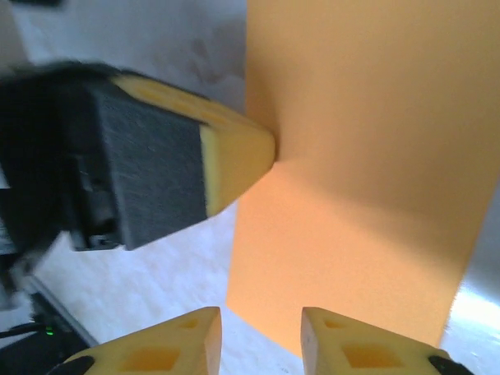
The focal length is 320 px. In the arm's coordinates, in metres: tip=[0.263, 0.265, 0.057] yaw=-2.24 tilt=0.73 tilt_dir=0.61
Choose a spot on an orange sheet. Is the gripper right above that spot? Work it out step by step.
Orange sheet: pixel (390, 100)
Going straight down, the gripper lands at: (343, 262)
Gap right in the image ≈ 0.013 m
Gap up in the image ≈ 0.063 m
Image right, in the arm's axes = (cos(yaw), sin(yaw)) = (cos(-2.24), sin(-2.24)) = (-0.620, -0.784)
Image up, in the arm's axes = (-sin(yaw), cos(yaw)) = (0.784, -0.620)
Move = gap right * image right + gap up * image up = 0.013 * (-0.620, -0.784) + 0.063 * (0.784, -0.620) = (0.041, -0.049) m
New position = tip + move = (0.263, 0.265) + (0.041, -0.049) = (0.304, 0.216) m
Distance to move = sqrt(0.041^2 + (-0.049)^2) = 0.064 m
Lined up (within 0.02 m)? 0.064 >= 0.02, so no
